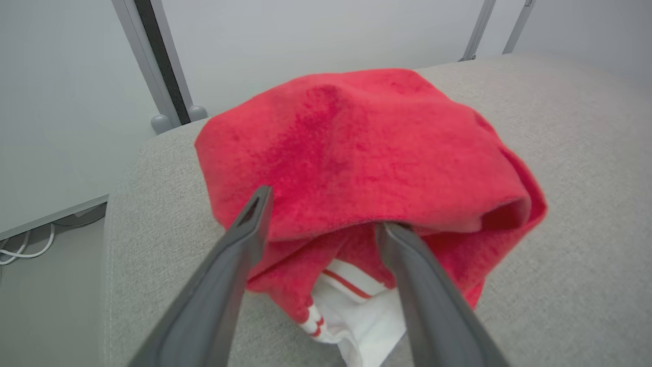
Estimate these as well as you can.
[INFO] the seat at (586, 255) camera depth: 7.7 inches.
[INFO] true distance the seat at (586, 255) to point (495, 299): 4.1 inches.
[INFO] less depth (point (495, 299) vs point (277, 138)): Point (277, 138).
[INFO] camera depth of point (292, 16): 22.7 inches.
[INFO] depth to point (208, 169): 5.4 inches.
